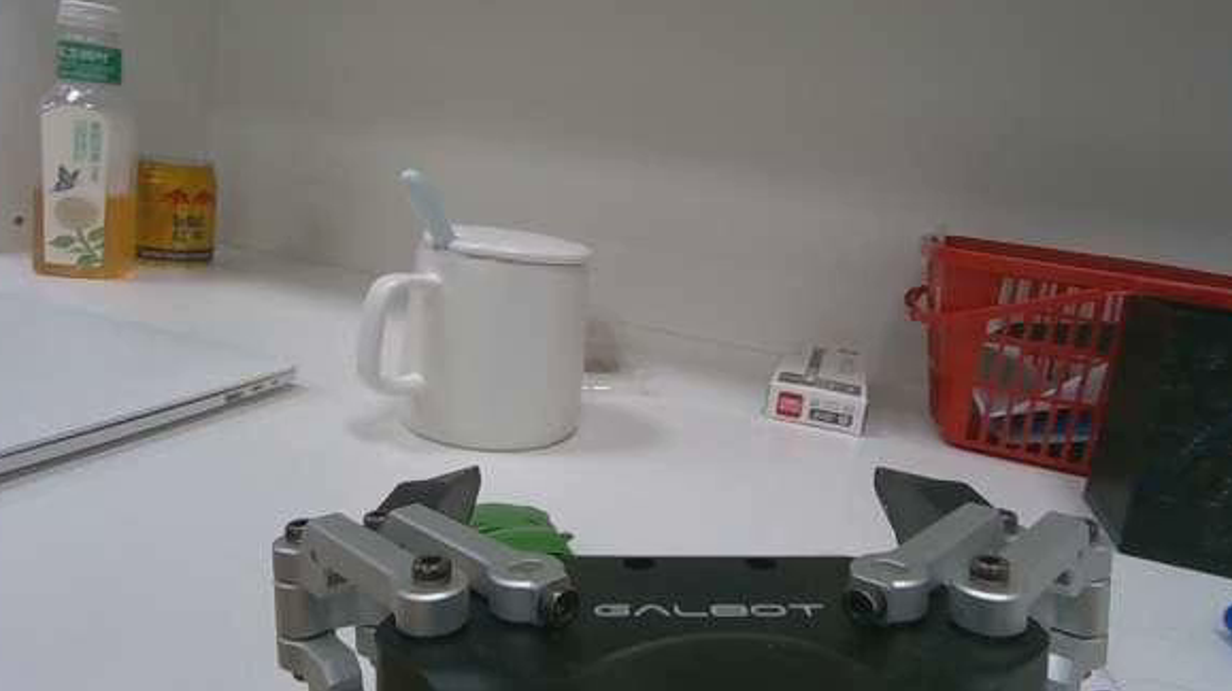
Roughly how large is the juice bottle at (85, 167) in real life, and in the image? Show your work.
Real span ≈ 20.0 cm
Edge pixels: (85, 3), (85, 275)
Apparent span = 275 - 3 = 272 px
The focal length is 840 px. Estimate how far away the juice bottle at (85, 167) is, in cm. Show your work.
Depth = focal length × real span / apparent span = 840 × 20.0 / 272 = 61.8 cm
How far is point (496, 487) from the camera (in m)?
0.352
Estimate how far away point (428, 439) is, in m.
0.394
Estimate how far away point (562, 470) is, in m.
0.379
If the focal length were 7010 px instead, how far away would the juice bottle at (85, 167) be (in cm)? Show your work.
Depth = focal length × real span / apparent span = 7010 × 20.0 / 272 = 515.4 cm
